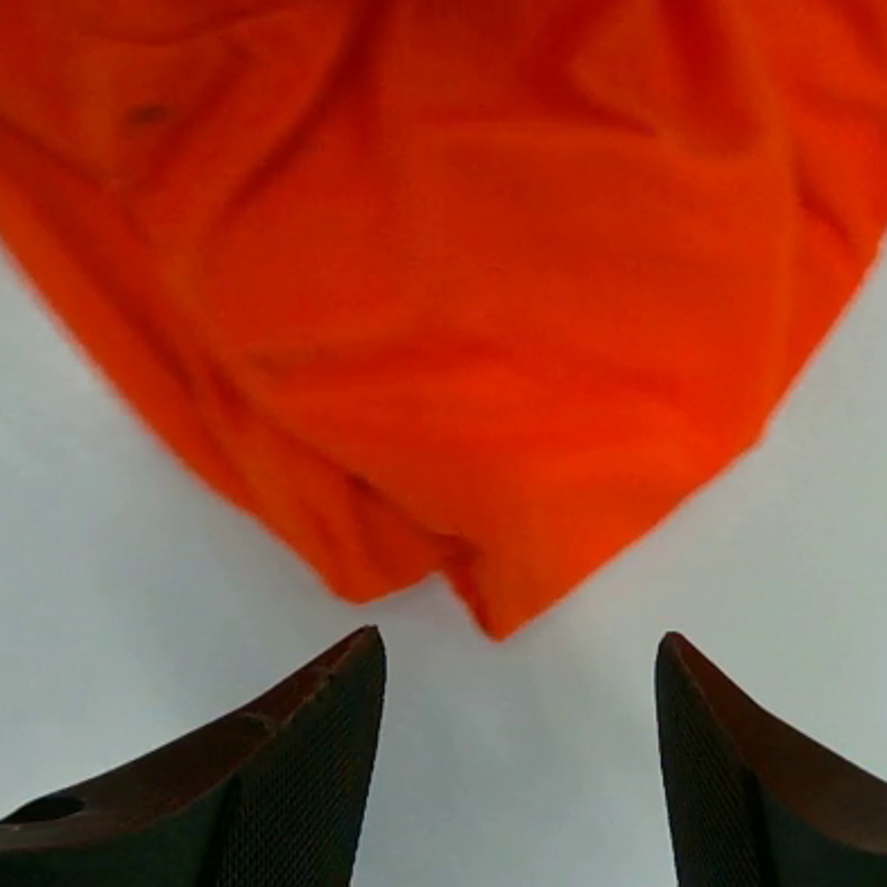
1. The shorts at x=467, y=274 is how far from the camera?
(A) 784 mm
(B) 415 mm
(C) 220 mm
(C)
2. aligned with the shorts at x=467, y=274 within 40 mm?
(A) Yes
(B) No
(A)
